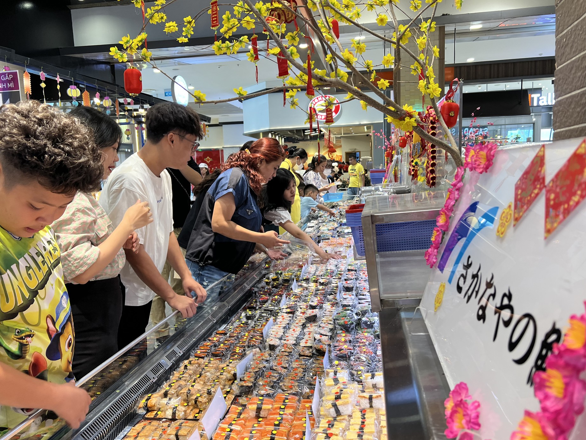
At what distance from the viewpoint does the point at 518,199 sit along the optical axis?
77 centimetres

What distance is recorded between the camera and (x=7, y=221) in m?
0.99

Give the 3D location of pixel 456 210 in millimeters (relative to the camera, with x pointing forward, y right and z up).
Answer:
(1198, 453, 27)

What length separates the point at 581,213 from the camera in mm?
554

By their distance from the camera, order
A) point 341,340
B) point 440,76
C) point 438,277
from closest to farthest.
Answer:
1. point 438,277
2. point 341,340
3. point 440,76

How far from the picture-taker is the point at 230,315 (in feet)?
7.42

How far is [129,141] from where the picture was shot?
11.2 metres

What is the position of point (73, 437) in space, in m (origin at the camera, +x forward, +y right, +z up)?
(1.12, -0.58, -0.57)

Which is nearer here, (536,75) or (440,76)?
(440,76)

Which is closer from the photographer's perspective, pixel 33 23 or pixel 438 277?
pixel 438 277

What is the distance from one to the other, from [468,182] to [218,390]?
1.03 m

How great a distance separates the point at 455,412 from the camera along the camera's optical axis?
2.26ft

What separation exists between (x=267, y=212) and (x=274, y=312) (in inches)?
64.5

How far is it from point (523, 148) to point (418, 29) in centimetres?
171

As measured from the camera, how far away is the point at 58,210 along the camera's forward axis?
3.45ft

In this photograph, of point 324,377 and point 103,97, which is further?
point 103,97

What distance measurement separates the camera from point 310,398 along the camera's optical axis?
4.98ft

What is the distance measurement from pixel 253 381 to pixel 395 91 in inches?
179

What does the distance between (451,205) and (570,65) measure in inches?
20.9

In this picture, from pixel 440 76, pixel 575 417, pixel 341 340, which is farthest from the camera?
pixel 440 76

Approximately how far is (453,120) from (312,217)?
4333 mm

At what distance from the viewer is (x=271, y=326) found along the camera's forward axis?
2119 millimetres

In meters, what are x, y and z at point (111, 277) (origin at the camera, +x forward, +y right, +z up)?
(1.81, -0.77, -0.24)
